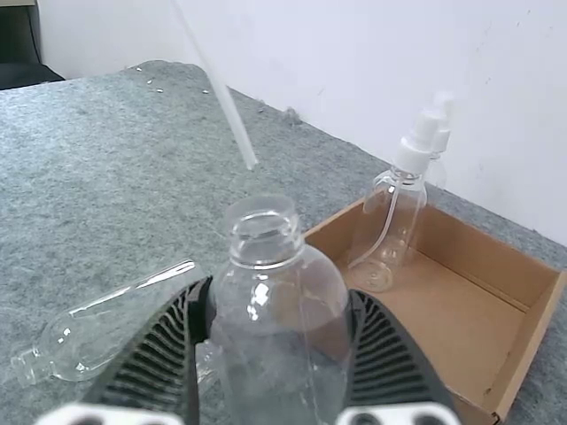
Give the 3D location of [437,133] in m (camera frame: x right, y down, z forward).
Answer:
(0.096, -0.053, 0.264)

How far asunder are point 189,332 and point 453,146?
0.42 meters

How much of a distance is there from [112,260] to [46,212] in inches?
3.57

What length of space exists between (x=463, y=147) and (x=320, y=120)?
0.654 ft

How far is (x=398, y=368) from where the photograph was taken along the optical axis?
9.0 cm

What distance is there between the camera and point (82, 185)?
393mm

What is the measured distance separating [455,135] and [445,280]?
18.5cm

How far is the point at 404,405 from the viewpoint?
80mm

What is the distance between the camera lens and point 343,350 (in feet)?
0.37

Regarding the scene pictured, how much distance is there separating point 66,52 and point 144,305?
977 millimetres

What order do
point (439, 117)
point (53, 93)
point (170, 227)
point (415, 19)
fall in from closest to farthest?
point (439, 117) < point (170, 227) < point (415, 19) < point (53, 93)

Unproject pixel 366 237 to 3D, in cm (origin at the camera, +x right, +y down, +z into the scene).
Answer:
(6.0, 1.9, 32.4)

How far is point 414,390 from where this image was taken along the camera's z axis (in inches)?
3.28

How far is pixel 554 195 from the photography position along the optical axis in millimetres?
405

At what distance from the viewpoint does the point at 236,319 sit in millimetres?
111

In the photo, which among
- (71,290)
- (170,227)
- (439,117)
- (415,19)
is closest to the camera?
(439,117)

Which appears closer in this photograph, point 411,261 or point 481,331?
point 481,331

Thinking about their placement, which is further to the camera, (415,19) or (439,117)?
(415,19)

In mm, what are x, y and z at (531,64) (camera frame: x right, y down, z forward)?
(223, -140, 374)

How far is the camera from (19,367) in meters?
0.24

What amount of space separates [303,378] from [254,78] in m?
0.56

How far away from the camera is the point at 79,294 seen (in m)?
0.29

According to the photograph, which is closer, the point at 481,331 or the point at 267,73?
the point at 481,331
